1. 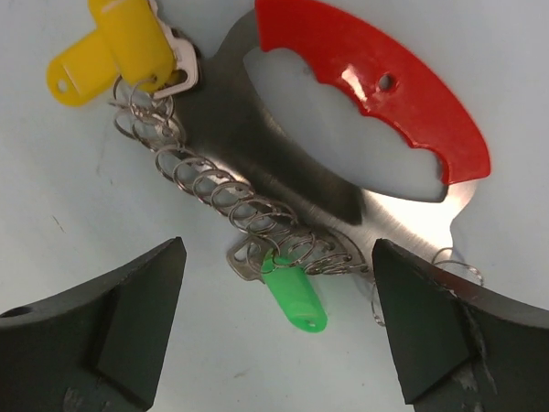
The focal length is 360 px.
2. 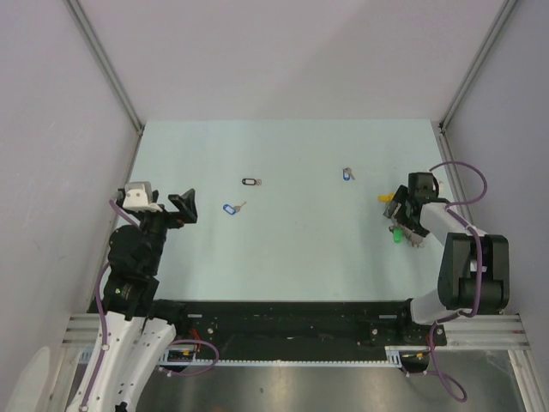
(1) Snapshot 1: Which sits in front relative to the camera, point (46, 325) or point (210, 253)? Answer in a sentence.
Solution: In the comparison between point (46, 325) and point (210, 253), the closer to the camera is point (46, 325).
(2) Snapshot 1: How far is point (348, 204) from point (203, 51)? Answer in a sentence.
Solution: The Euclidean distance from point (348, 204) to point (203, 51) measures 3.7 inches.
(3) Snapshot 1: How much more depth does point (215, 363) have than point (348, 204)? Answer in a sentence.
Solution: Behind point (348, 204), at a greater camera distance, sits point (215, 363), by 1.6 inches.
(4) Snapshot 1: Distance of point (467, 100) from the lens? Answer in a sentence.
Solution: The distance between the lens and point (467, 100) is 5.8 inches.
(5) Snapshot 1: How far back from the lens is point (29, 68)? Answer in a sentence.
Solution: Relative to the camera, point (29, 68) sits at a depth of 6.4 inches.
